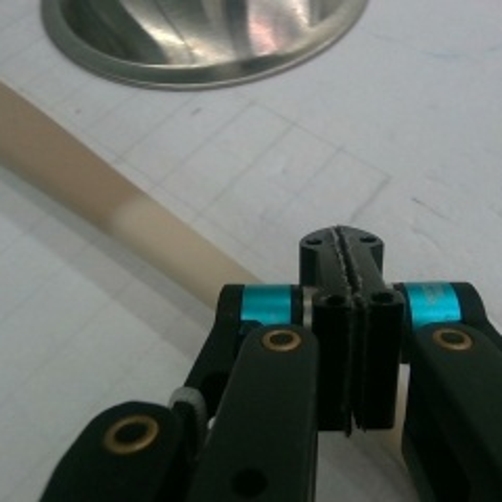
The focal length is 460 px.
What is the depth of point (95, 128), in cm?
16.2
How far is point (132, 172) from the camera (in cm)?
15.1
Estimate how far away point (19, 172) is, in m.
0.15
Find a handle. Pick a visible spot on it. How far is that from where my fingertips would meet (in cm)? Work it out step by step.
Where the fingertips would meet: at (326, 277), depth ≈ 11.2 cm
Handle: at (47, 157), depth ≈ 14.6 cm
Ahead = object depth - fingertip depth = 14.6 - 11.2 = 3.4 cm
Right of the fingertips ≈ -8.7 cm
Down from the fingertips ≈ -3.6 cm
Distance = √(ahead² + right² + down²) = √(3.4² + (-8.7)² + (-3.6)²) = 10.0 cm
